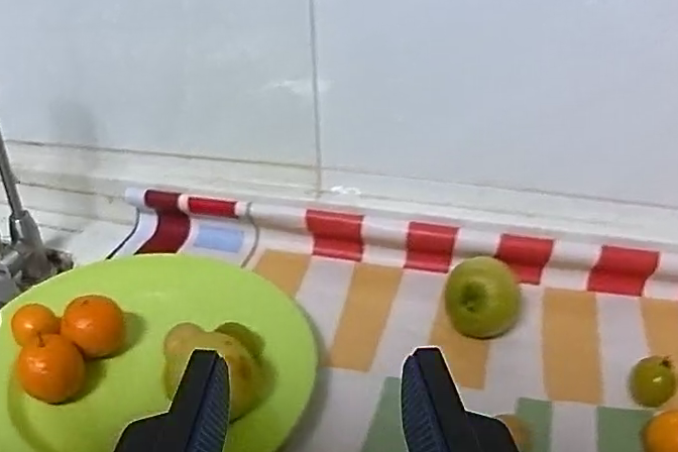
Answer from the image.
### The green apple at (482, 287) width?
Best guess: 0.046 m.

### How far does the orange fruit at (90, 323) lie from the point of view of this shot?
The orange fruit at (90, 323) sits about 0.351 m away.

